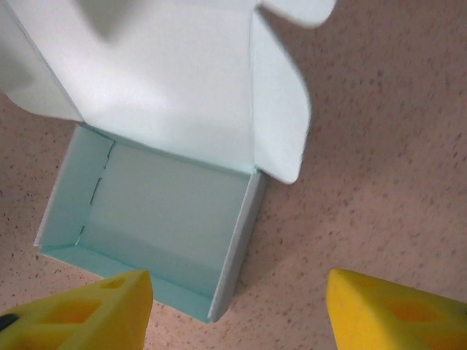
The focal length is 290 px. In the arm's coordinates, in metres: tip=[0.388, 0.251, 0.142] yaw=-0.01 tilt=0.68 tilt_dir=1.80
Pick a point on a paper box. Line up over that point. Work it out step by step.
Paper box: pixel (185, 92)
Where the gripper would land: (270, 255)
Error right in the picture ≈ -0.037 m
Error up in the picture ≈ 0.093 m
Picture right, in the arm's axes = (cos(yaw), sin(yaw)) = (cos(-0.01), sin(-0.01)) = (1.000, -0.010)
Picture up, in the arm's axes = (-sin(yaw), cos(yaw)) = (0.010, 1.000)
Move = error right × picture right + error up × picture up = -0.037 × (1.000, -0.010) + 0.093 × (0.010, 1.000) = (-0.036, 0.093) m
Target = tip + move = (0.388, 0.251) + (-0.036, 0.093) = (0.352, 0.344) m
Distance to move = √((-0.036)² + 0.093²) = 0.100 m
Lined up before the move (within 0.02 m)? 0.100 ≥ 0.02, so no
